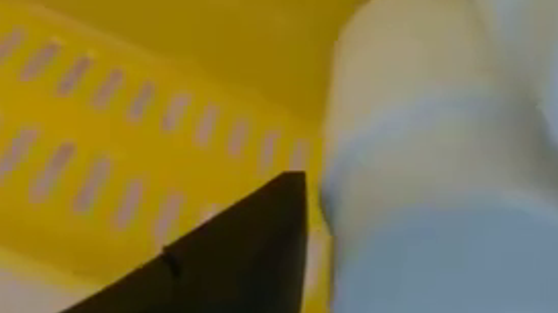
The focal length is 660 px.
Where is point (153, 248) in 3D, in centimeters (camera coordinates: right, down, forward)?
(-2.4, 1.8, 13.7)

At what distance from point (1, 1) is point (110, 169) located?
0.147 feet

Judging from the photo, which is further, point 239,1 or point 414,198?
point 239,1

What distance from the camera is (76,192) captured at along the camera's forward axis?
0.451 feet

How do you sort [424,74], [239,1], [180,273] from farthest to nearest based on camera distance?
1. [239,1]
2. [424,74]
3. [180,273]

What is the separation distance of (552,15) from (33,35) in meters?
0.116

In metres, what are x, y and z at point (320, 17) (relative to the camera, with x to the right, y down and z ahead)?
(0.009, -0.031, 0.146)

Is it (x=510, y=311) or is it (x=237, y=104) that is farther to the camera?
(x=237, y=104)

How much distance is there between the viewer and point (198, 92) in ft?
0.518

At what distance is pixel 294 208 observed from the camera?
3.72 inches

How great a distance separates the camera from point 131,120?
150 millimetres

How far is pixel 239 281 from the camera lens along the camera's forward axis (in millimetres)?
73

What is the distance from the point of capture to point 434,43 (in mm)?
103

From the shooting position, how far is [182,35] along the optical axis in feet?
0.497

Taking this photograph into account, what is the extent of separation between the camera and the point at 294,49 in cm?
15.1

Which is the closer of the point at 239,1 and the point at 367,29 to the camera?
the point at 367,29

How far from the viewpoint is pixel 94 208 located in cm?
13.7

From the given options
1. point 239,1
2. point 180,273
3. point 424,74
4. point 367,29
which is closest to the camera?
point 180,273

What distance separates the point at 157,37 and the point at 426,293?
9.5 cm

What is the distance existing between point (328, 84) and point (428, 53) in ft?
0.182

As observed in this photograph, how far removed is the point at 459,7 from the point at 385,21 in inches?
0.55

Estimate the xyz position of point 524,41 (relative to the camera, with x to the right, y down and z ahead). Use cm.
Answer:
(3.1, -1.4, 7.9)

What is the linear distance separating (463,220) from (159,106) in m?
0.093
